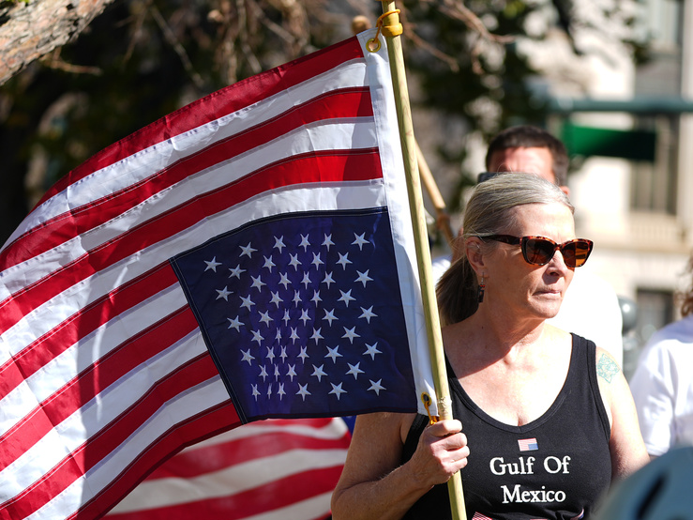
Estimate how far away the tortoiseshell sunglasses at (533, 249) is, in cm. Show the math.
Endpoints: (474, 236), (593, 244)
Physical size ≈ 18.7 cm
Size in pixels = √((593 - 474)² + (244 - 236)²) = 119 px
Focal length ≈ 4150 px
Depth = focal length · physical size / size in pixels = 4150 · 18.7 / 119 = 652.1 cm
